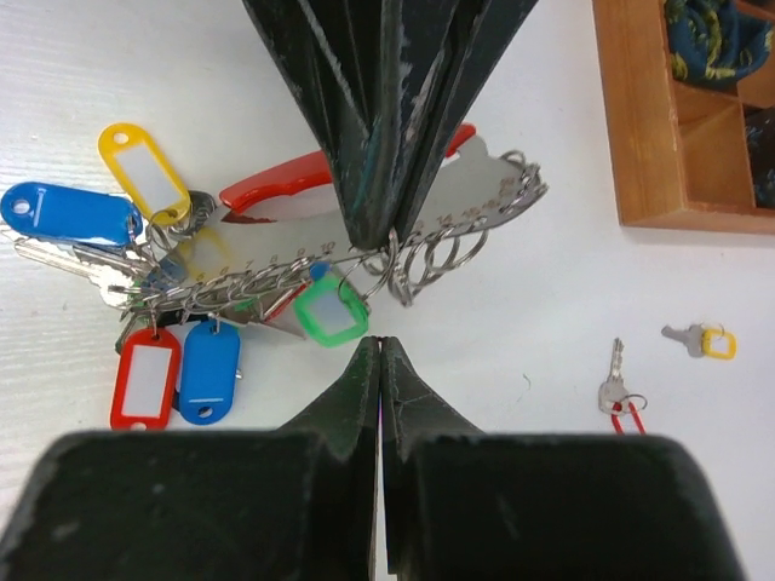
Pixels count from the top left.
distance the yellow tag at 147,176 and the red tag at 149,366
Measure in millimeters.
It comes to 81 millimeters.
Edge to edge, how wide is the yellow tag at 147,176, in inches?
Somewhere near 0.9 inches.
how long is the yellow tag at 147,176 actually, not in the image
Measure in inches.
Around 2.0 inches, longest side.
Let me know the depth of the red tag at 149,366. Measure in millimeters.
192 millimeters.
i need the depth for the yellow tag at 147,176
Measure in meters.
It's roughly 0.203 meters from the lens.
